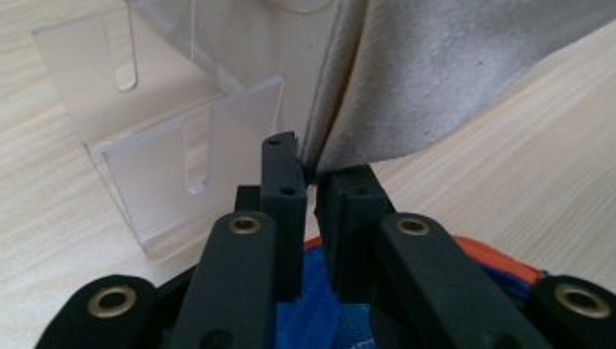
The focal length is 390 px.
**Question:** How far would I have to move to get from pixel (89, 47) to pixel (532, 161) in a straight line?
(a) 119 millimetres (b) 234 millimetres (c) 460 millimetres
**Answer:** b

**Question:** Can you tell how far pixel (199, 17) is from the camera?
(a) 79 millimetres (b) 167 millimetres (c) 352 millimetres (d) 740 millimetres
**Answer:** b

**Question:** Please tell me the depth of pixel (481, 268) as seen from the camera.
(a) 227 millimetres (b) 65 millimetres (c) 122 millimetres
**Answer:** b

**Question:** Looking at this photo, what's the depth of pixel (439, 264)?
(a) 110 millimetres (b) 66 millimetres (c) 184 millimetres (d) 40 millimetres
**Answer:** b

**Question:** What's the depth of pixel (604, 212) in this frame?
(a) 145 millimetres (b) 501 millimetres (c) 331 millimetres (d) 219 millimetres
**Answer:** d

